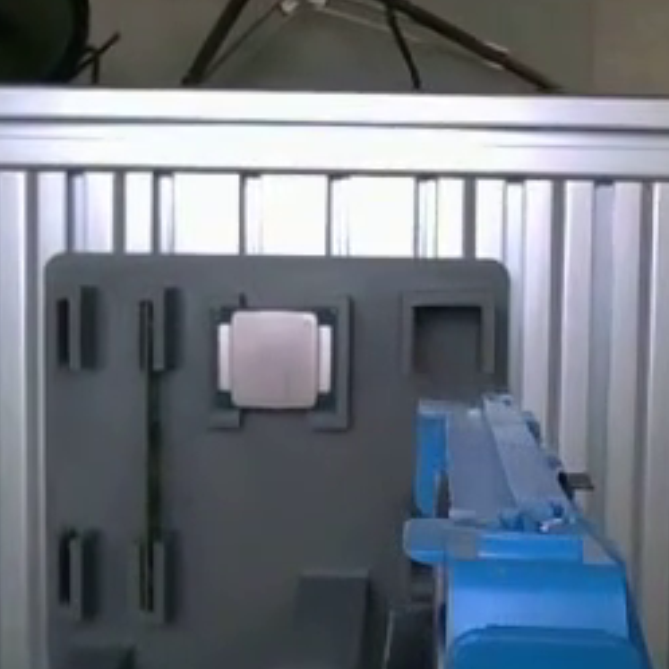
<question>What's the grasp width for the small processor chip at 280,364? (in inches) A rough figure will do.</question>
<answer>2 inches.</answer>
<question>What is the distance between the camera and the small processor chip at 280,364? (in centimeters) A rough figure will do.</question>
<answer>46 centimeters.</answer>
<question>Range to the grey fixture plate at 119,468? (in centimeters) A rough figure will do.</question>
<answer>47 centimeters.</answer>
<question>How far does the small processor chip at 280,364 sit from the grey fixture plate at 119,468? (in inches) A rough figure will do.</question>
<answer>3 inches.</answer>
